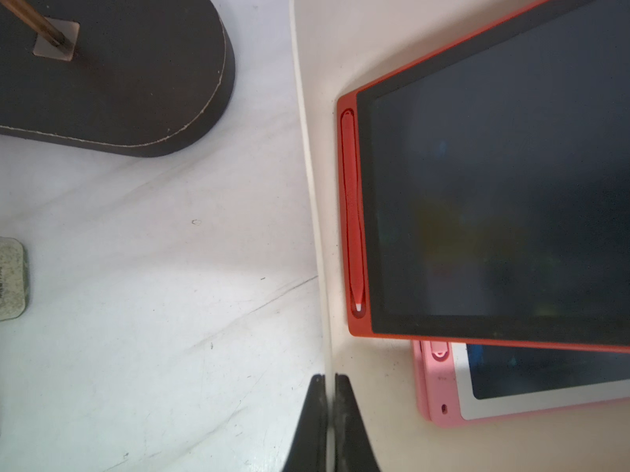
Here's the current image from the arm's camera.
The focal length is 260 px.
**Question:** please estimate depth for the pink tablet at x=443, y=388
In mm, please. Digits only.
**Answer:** 141

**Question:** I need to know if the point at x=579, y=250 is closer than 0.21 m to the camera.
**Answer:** yep

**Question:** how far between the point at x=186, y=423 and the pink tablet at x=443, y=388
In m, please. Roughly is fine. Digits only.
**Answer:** 0.16

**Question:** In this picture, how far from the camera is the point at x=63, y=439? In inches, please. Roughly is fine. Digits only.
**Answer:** 7

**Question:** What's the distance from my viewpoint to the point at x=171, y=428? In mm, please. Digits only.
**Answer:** 171

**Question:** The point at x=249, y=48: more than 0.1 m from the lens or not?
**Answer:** yep

